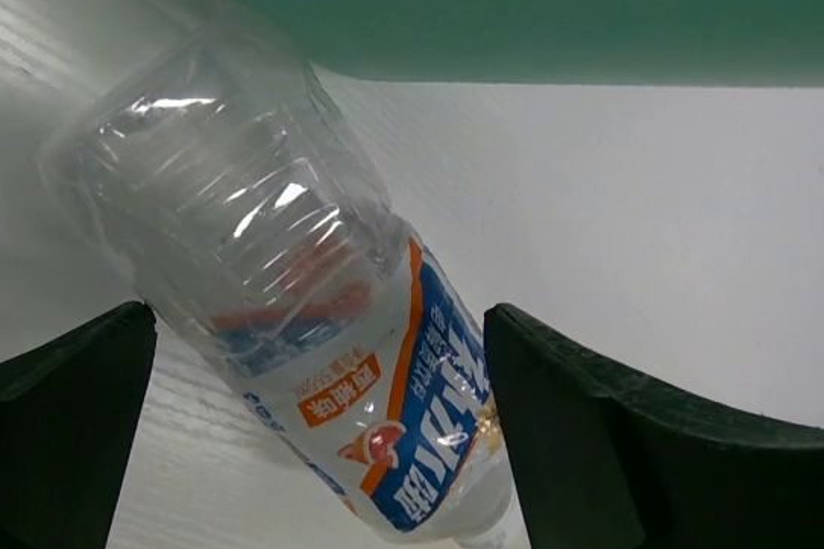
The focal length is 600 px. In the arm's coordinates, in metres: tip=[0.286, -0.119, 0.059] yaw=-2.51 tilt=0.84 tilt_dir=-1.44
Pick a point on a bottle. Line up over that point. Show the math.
Bottle: at (219, 176)
Where the gripper would land: (319, 317)
Error right in the picture ~ -0.014 m
Error up in the picture ~ 0.034 m
Picture right, in the arm's axes = (cos(yaw), sin(yaw)) = (cos(-2.51), sin(-2.51)) = (-0.807, -0.590)
Picture up, in the arm's axes = (-sin(yaw), cos(yaw)) = (0.590, -0.807)
Move = error right * picture right + error up * picture up = -0.014 * (-0.807, -0.590) + 0.034 * (0.590, -0.807) = (0.031, -0.019) m
Target = tip + move = (0.286, -0.119) + (0.031, -0.019) = (0.317, -0.138) m
Length of the move = sqrt(0.031**2 + (-0.019)**2) = 0.036 m
Lined up already (within 0.02 m)? 0.036 >= 0.02, so no
